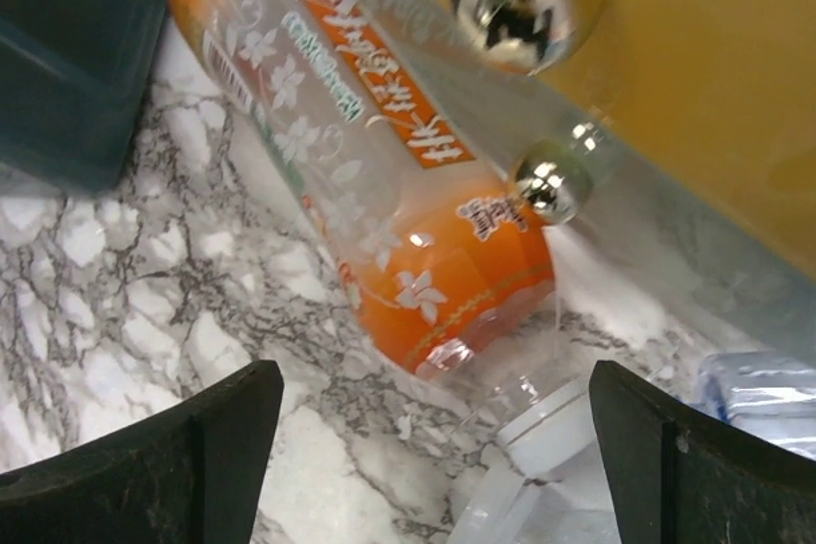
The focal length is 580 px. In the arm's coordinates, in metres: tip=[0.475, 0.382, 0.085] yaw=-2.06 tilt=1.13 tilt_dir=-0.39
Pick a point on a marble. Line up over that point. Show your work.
Marble: pixel (78, 306)
Spot straight below the gripper: (475, 392)
Error right in the picture ≈ -0.177 m
Error up in the picture ≈ 0.043 m
Picture right, in the arm's axes = (cos(yaw), sin(yaw)) = (cos(-2.06), sin(-2.06)) = (-0.470, -0.883)
Picture up, in the arm's axes = (-sin(yaw), cos(yaw)) = (0.883, -0.470)
Move = error right × picture right + error up × picture up = -0.177 × (-0.470, -0.883) + 0.043 × (0.883, -0.470) = (0.121, 0.136) m
New position = tip + move = (0.475, 0.382) + (0.121, 0.136) = (0.596, 0.518) m
Distance to move = √(0.121² + 0.136²) = 0.182 m
Lined up before moving (within 0.02 m)? 0.182 ≥ 0.02, so no
